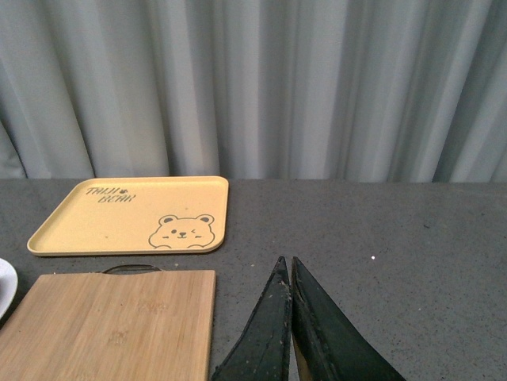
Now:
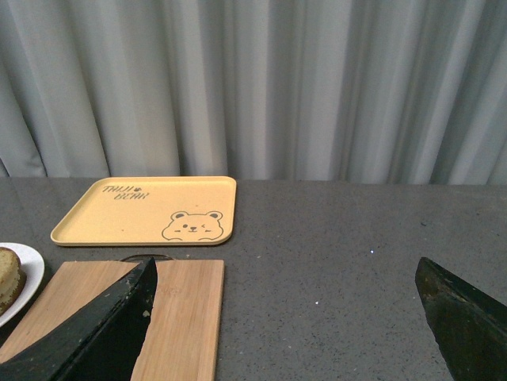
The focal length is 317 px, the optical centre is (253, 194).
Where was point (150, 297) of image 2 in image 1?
on the gripper
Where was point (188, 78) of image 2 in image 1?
[175, 72]
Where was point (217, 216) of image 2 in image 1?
[208, 220]
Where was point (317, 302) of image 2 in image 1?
hidden
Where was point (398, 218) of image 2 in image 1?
[400, 220]
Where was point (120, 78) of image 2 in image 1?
[102, 73]
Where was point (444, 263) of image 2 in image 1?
[450, 269]
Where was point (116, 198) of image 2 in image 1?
[100, 201]
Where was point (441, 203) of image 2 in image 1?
[444, 203]
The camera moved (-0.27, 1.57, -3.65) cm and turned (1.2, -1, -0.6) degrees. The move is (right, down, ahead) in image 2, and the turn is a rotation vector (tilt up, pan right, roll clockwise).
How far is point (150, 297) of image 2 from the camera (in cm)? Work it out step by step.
In image 1: it moves with the camera, so can't triangulate
Estimated depth ≈ 9.4 cm
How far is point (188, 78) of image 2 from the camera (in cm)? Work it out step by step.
In image 1: (175, 72)
Lens distortion: small
With the camera's turn undone = (175, 72) rotated by (-1.2, 1, 0.6) degrees = (183, 79)
Parallax in x = 183 − 188 = -5 px, too small to triangulate
Estimated depth ≈ 62.8 cm
